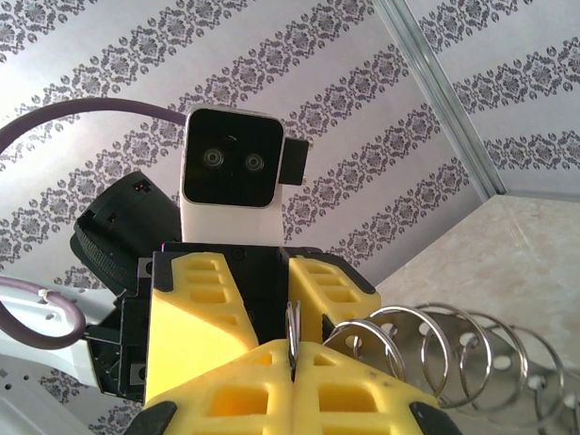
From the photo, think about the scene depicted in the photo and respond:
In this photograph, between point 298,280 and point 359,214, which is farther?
point 359,214

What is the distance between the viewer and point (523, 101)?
0.60 metres

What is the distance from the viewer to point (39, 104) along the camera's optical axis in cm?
63.8

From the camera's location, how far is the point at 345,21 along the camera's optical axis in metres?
0.71

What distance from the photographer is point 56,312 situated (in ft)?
0.94

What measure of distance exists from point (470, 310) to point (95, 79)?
0.71m

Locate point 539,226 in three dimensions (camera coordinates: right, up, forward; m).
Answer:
(0.400, -0.014, 0.585)

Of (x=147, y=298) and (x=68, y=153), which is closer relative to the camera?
(x=147, y=298)

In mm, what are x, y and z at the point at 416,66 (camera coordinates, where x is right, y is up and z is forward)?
(252, 301, 734)

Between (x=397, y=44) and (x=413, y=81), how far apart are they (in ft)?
0.26

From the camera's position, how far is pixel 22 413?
37.8 cm

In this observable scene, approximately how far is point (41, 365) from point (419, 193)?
81.7 centimetres

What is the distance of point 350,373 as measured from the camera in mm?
73

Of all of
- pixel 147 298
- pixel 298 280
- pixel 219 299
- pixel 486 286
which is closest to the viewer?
pixel 219 299

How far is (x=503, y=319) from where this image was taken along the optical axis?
1.537 ft

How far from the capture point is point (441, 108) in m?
0.75

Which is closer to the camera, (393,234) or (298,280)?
(298,280)

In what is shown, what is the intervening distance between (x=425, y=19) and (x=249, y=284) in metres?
0.70

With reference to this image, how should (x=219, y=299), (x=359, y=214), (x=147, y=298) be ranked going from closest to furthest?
(x=219, y=299), (x=147, y=298), (x=359, y=214)

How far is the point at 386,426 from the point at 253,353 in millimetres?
34

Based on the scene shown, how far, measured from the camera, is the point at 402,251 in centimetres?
79.4

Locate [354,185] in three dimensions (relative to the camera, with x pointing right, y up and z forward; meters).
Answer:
(0.132, 0.064, 0.758)
